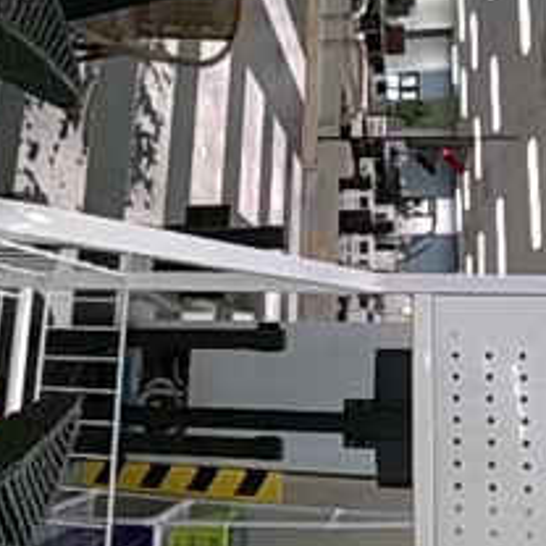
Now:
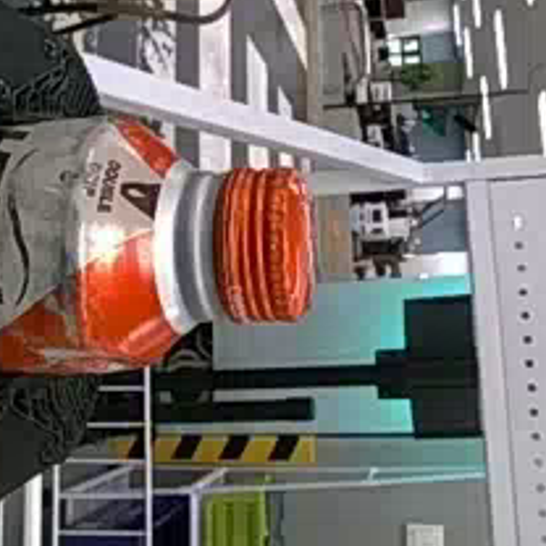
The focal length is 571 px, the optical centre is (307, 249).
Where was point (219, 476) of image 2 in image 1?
[184, 508]
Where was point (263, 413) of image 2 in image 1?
[233, 449]
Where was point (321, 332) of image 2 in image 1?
[296, 373]
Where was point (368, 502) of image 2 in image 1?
[331, 544]
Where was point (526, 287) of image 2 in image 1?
[459, 393]
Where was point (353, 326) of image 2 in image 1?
[327, 370]
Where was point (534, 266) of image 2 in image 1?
[467, 375]
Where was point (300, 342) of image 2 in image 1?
[275, 381]
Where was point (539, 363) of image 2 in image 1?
[466, 464]
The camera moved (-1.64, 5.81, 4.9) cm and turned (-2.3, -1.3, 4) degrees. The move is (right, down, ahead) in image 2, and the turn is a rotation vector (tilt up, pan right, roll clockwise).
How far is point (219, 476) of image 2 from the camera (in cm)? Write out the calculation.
Same point in image 1: (184, 508)
Lens distortion: small
Corrected for the turn = (184, 508) rotated by (2.3, 1.3, -4) degrees = (217, 487)
Parallax in y = 487 - 476 = 11 px
Pixels from centre = 487 - 249 = 238 px
Depth = (focal length * move down - pixels from centre * move ahead) / parallax = (571 * 5.81 - 238 * 4.9) / 11 = (3317.51 - 1166.2) / 11 = 2151.31 / 11 = 195.6 cm
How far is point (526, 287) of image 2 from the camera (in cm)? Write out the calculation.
Same point in image 1: (459, 393)
Lens distortion: small
Corrected for the turn = (459, 393) rotated by (2.3, 1.3, -4) degrees = (480, 358)
Parallax in y = 358 - 287 = 71 px
Pixels from centre = 358 - 249 = 109 px
Depth = (focal length * move down - pixels from centre * move ahead) / parallax = (571 * 5.81 - 109 * 4.9) / 71 = (3317.51 - 534.1) / 71 = 2783.41 / 71 = 39.2 cm
